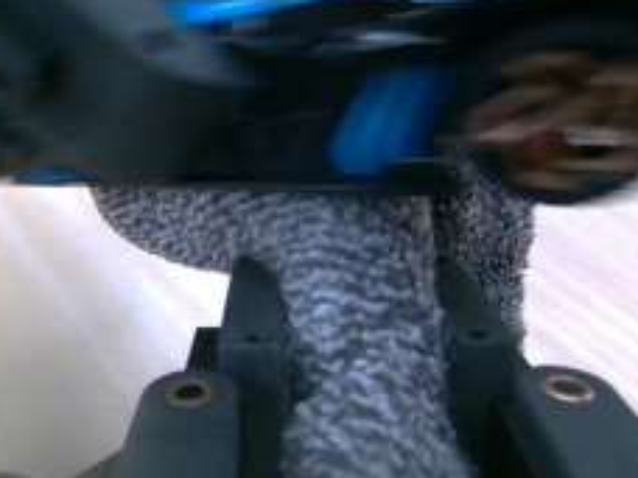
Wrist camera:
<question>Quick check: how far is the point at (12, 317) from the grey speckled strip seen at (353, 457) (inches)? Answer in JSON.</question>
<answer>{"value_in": 6.5}</answer>
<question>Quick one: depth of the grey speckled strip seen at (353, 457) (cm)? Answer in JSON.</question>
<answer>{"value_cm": 7.1}</answer>
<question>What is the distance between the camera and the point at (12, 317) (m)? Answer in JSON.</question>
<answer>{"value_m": 0.197}</answer>
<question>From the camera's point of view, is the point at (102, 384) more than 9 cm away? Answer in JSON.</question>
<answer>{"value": true}</answer>
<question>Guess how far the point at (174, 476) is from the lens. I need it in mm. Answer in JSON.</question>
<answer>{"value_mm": 56}</answer>
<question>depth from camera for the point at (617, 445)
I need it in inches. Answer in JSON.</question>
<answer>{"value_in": 2.5}</answer>
